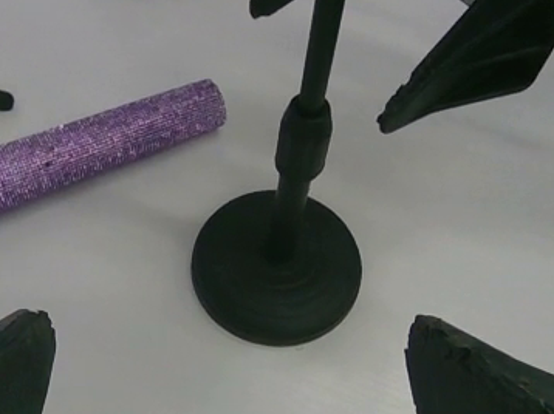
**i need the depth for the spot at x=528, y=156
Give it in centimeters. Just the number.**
47.4

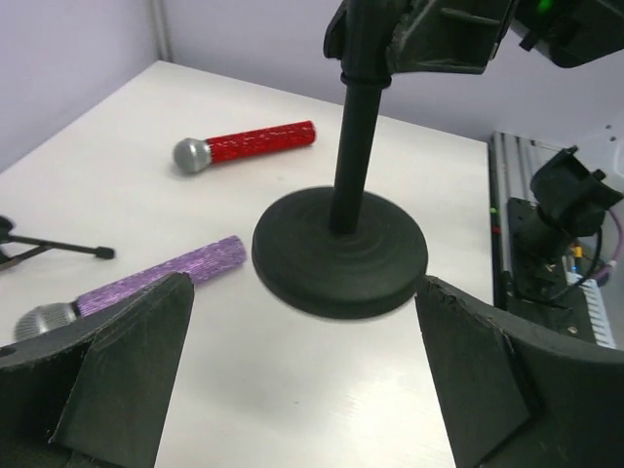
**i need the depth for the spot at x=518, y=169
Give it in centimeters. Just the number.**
68.3

